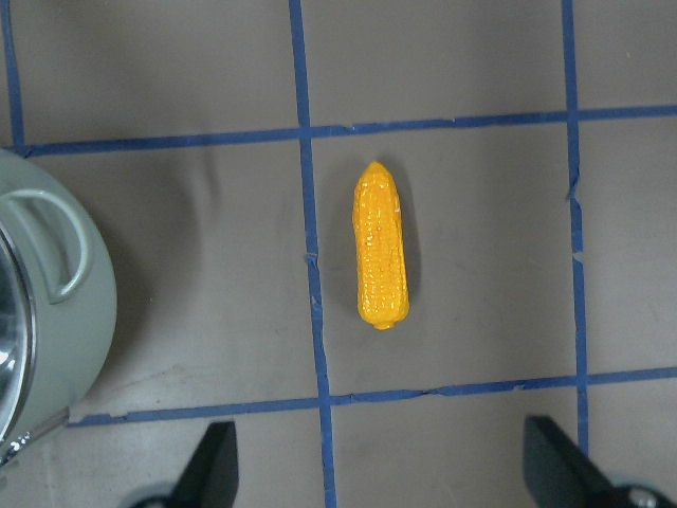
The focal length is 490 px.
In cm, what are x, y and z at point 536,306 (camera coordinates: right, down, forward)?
(17.3, 5.0, 44.0)

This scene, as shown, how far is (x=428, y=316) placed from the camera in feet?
1.435

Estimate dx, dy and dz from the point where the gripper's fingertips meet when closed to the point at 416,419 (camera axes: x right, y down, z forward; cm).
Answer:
(5.4, 9.3, 28.4)

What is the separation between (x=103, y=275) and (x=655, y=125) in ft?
1.566

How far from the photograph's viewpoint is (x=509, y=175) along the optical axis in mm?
430

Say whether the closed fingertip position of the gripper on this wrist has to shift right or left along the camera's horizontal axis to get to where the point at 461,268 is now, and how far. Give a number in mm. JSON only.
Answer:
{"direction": "right", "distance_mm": 93}

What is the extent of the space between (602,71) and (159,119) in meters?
0.385

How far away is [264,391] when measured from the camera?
43.6cm

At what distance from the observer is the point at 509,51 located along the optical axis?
0.421m

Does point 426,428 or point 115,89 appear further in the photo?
point 426,428

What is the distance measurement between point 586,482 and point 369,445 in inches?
14.07

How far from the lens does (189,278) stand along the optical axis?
42.5 centimetres

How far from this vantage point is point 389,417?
443 mm

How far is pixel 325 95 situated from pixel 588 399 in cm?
36.3

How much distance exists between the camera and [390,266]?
0.397m

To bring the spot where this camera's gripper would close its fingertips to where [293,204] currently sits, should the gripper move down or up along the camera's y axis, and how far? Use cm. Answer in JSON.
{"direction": "up", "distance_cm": 10.0}

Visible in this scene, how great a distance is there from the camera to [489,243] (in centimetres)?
43.4

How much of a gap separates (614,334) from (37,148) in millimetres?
532

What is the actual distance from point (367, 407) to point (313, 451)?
63mm

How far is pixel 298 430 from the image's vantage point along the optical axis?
440 millimetres

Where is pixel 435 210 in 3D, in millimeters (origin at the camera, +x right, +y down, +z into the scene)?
(80, -36, 430)

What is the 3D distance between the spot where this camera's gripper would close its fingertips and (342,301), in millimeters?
274

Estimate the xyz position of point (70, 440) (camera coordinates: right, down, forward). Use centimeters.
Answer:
(-24.4, 16.9, 43.2)
